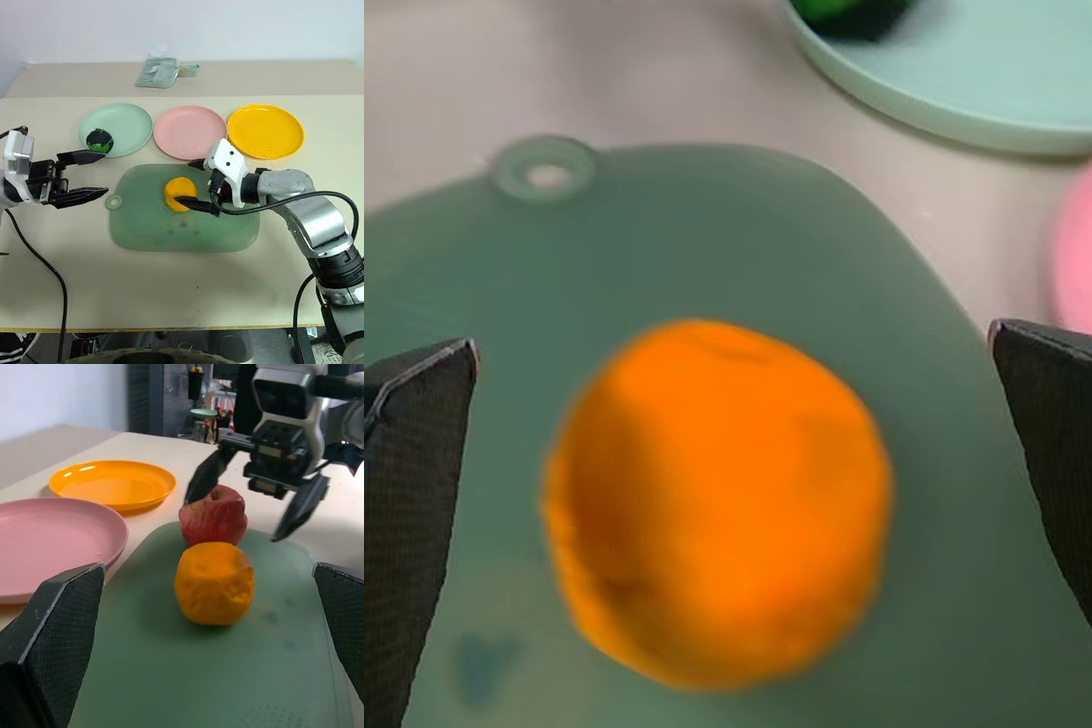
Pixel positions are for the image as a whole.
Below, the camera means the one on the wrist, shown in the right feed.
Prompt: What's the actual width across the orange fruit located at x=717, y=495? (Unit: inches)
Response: 2.8

